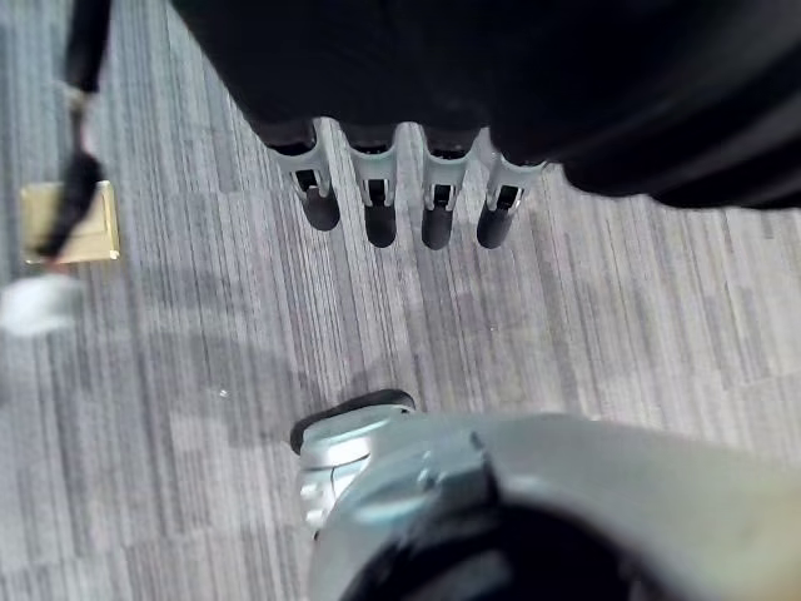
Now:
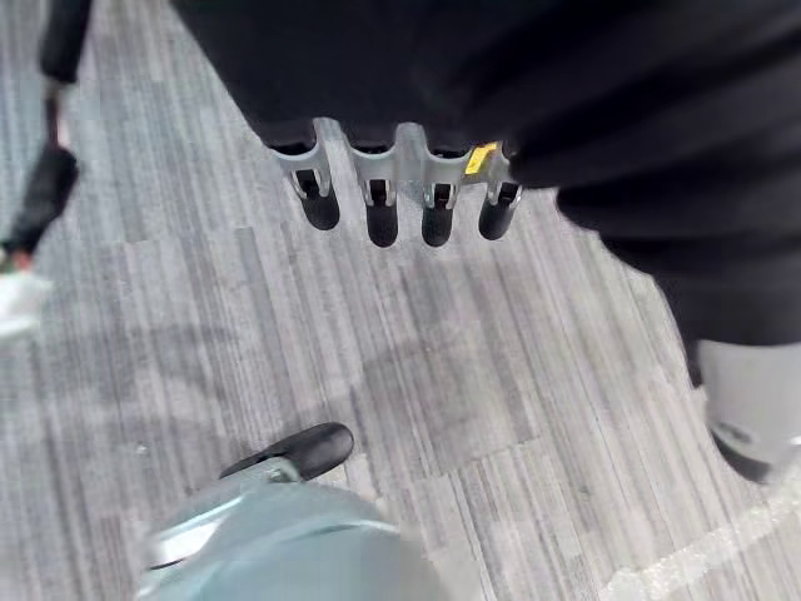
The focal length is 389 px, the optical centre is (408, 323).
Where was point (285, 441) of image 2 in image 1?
[355, 400]
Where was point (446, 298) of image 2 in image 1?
[515, 280]
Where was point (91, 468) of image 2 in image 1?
[179, 405]
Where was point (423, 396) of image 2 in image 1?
[483, 373]
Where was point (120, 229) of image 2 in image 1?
[212, 179]
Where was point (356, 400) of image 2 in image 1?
[420, 369]
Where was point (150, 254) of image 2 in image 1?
[239, 207]
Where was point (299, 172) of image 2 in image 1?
on the gripper
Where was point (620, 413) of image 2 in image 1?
[671, 413]
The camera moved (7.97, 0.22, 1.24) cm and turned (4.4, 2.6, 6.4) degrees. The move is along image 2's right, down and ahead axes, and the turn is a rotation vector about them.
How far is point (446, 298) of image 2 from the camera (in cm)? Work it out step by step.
Same point in image 1: (515, 280)
Lens distortion: small
Without the rotation = (515, 280) rotated by (-4.4, -2.6, -6.4) degrees = (492, 300)
Parallax in x = 492 - 446 = 46 px
Pixels from centre = 492 - 408 = 84 px
Depth = (focal length · move right - pixels from centre · move ahead) / parallax = (389 · 7.97 - 84 · 1.24) / 46 = (3100.33 - 104.16) / 46 = 2996.17 / 46 = 65.1 cm
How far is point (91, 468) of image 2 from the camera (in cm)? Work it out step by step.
Same point in image 1: (179, 405)
Lens distortion: small
Without the rotation = (179, 405) rotated by (-4.4, -2.6, -6.4) degrees = (162, 467)
Parallax in x = 162 - 91 = 71 px
Pixels from centre = 162 - 408 = -246 px
Depth = (focal length · move right - pixels from centre · move ahead) / parallax = (389 · 7.97 - (-246) · 1.24) / 71 = (3100.33 - (-305.04)) / 71 = 3405.37 / 71 = 48.0 cm
